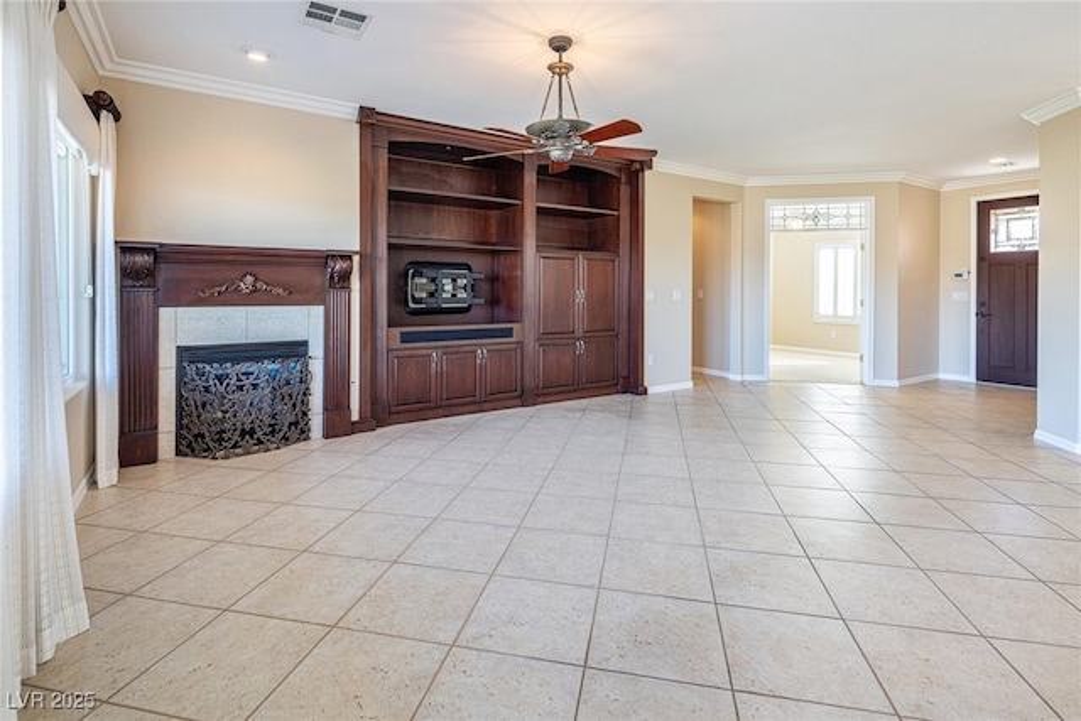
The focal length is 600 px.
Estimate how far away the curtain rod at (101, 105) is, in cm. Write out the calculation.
Edges: (98, 89), (116, 123)
True span ~ 23.4 cm
Apparent span = sqrt((116 - 98)**2 + (123 - 89)**2) = 38 px
Distance from the camera = focal length * true span / apparent span = 600 * 23.4 / 38 = 369.5 cm
